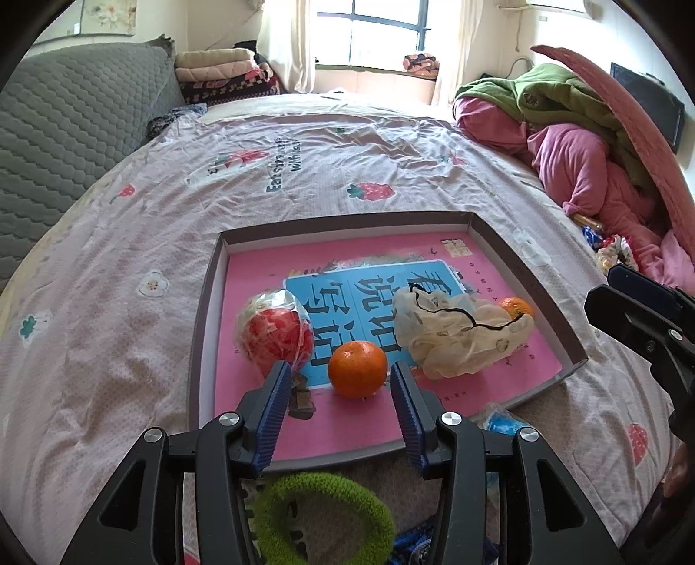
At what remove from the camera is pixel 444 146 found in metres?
0.546

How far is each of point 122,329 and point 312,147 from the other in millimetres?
473

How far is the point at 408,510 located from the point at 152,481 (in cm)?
14.3

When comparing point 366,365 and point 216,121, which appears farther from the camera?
point 216,121

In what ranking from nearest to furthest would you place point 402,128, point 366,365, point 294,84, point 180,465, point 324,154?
point 180,465, point 366,365, point 324,154, point 402,128, point 294,84

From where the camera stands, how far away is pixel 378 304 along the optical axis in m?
0.231

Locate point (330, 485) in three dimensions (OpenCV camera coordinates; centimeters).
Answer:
(-0.6, 9.0, 10.7)

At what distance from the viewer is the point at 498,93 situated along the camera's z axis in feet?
2.012

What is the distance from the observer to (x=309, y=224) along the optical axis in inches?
10.86

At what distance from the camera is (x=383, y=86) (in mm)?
2093

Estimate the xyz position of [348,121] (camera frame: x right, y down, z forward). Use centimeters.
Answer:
(1.5, -49.1, 62.8)

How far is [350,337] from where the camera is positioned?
0.208 meters

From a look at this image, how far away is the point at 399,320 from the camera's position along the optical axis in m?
0.176

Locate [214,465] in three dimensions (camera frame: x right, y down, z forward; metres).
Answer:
(-0.034, 0.044, 0.055)

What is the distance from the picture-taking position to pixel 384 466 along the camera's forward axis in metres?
0.144

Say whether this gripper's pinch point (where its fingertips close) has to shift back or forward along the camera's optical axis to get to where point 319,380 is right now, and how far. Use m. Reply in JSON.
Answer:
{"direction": "forward", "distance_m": 0.052}

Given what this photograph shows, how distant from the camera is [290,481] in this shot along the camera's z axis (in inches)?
4.32

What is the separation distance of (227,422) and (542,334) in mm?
265

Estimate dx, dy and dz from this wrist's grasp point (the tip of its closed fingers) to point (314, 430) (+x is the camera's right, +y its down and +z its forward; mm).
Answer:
(-19, 50, 28)

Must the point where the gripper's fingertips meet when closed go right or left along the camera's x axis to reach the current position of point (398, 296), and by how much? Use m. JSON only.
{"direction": "right", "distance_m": 0.038}

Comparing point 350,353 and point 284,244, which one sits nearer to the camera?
point 350,353

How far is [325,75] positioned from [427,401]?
286.7 centimetres

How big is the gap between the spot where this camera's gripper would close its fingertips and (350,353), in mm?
35

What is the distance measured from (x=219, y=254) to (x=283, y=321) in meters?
0.135

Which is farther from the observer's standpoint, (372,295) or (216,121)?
(216,121)

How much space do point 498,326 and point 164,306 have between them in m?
0.277

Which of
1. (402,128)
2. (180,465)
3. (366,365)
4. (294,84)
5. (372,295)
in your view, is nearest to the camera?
(180,465)
